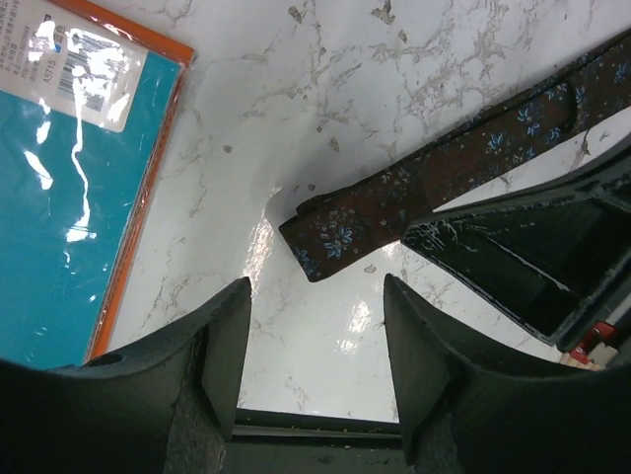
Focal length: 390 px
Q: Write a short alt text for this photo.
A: A gripper's two dark fingers reach over a marble-patterned surface with a long floral-patterned item and other objects on it.
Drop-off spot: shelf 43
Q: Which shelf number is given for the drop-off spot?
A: Shelf 43
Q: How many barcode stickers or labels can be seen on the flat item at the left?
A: One label
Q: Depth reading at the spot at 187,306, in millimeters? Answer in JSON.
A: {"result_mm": 267}
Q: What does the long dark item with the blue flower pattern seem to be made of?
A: It seems to be made of fabric.
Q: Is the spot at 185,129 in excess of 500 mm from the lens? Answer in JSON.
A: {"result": false}
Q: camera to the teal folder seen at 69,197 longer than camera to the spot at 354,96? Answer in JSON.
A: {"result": false}
